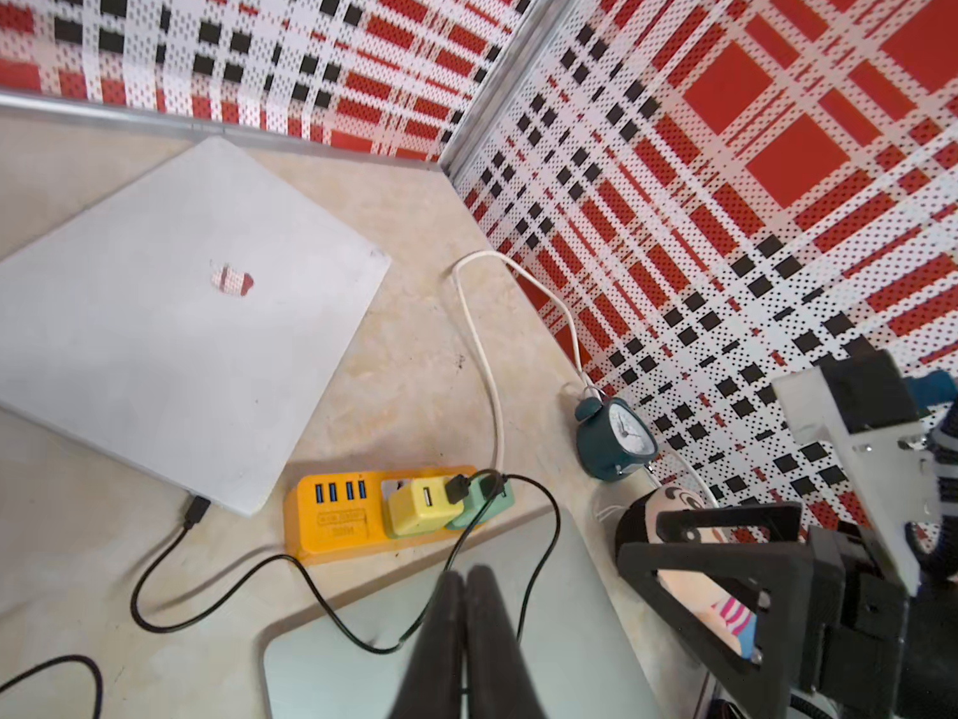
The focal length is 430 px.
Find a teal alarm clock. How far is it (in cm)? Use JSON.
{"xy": [614, 440], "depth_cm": 48.6}
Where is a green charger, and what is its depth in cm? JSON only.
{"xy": [474, 490], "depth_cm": 30.3}
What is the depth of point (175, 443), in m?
0.275
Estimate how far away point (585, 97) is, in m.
0.616
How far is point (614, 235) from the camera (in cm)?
62.6
